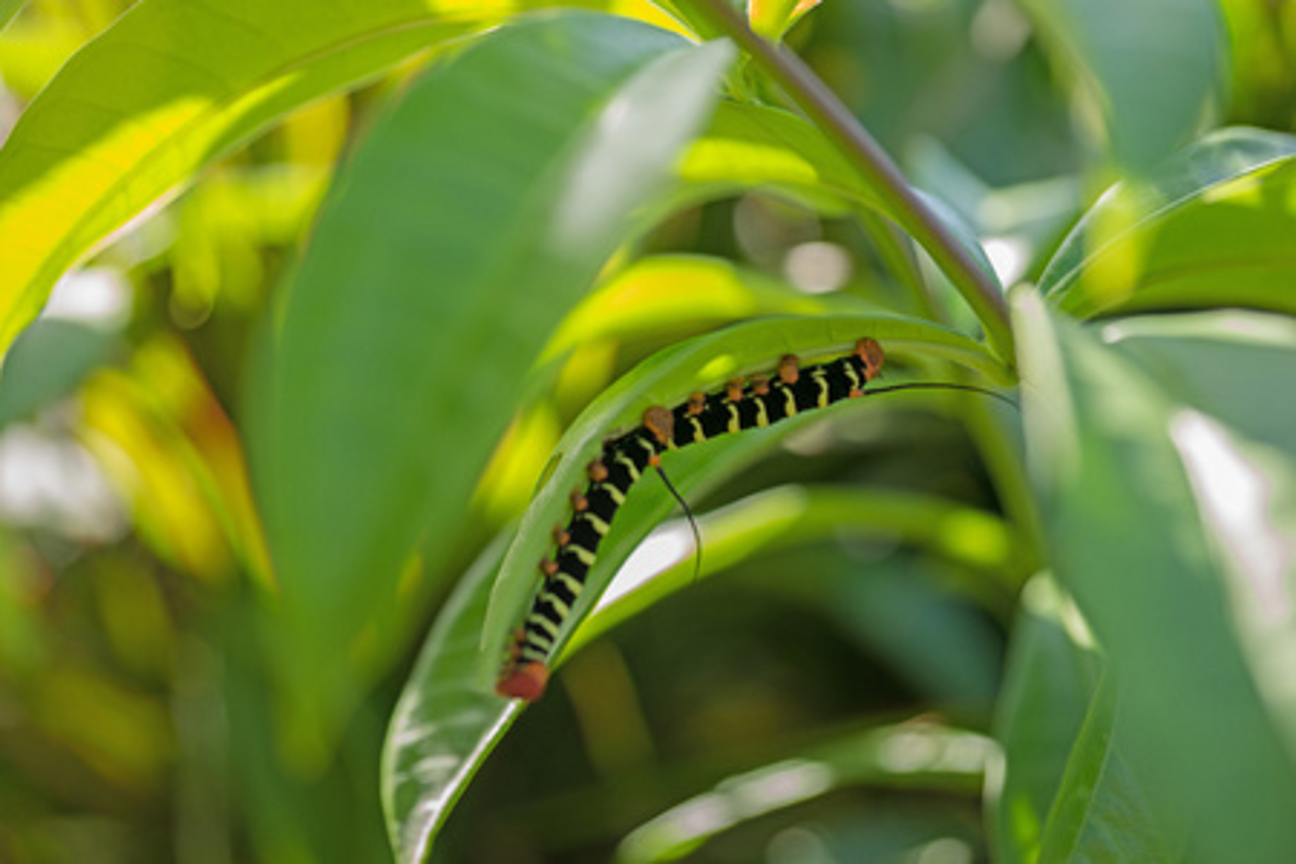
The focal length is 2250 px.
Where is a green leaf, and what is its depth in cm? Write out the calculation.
Location: (450, 298)
Endpoints: (300, 741), (606, 21)
Span in pixels = sqrt((606 - 300)^2 + (741 - 21)^2) = 782 px
Real span ≈ 13.5 cm
Distance from the camera = focal length * real span / span in pixels = 2250 * 13.5 / 782 = 38.8 cm
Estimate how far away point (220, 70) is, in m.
0.500
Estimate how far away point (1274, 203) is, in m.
0.526
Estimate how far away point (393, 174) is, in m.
0.406
